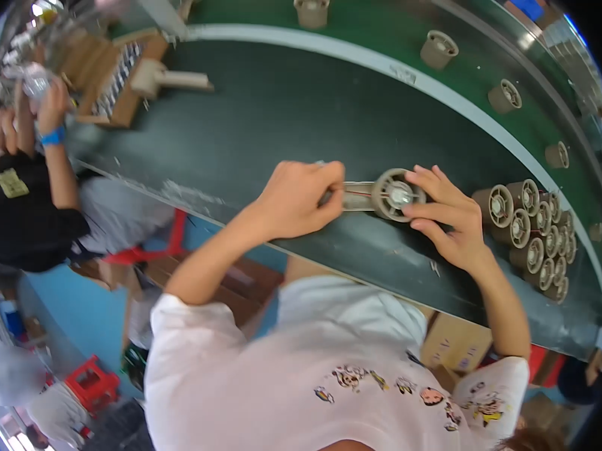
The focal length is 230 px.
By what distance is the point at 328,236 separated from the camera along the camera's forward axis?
295 millimetres

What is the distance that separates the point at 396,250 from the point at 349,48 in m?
0.318

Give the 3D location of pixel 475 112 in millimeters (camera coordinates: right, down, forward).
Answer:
(313, -201, 285)

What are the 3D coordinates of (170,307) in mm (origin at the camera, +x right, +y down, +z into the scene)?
(-181, 114, 272)

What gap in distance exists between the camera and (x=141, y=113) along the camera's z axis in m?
0.307

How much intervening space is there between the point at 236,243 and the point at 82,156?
0.438m

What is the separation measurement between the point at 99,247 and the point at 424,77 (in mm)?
880

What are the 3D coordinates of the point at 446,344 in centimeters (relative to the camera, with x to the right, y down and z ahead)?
(49.8, 38.9, 58.7)

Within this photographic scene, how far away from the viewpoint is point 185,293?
27.8 cm

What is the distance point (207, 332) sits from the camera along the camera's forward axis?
0.807 feet

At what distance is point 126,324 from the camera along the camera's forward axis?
481mm

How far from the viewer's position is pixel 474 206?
0.617 feet

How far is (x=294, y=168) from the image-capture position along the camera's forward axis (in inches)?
8.68

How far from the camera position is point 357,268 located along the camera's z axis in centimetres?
29.4

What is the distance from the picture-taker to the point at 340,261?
29.5 cm

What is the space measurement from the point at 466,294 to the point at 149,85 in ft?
1.994
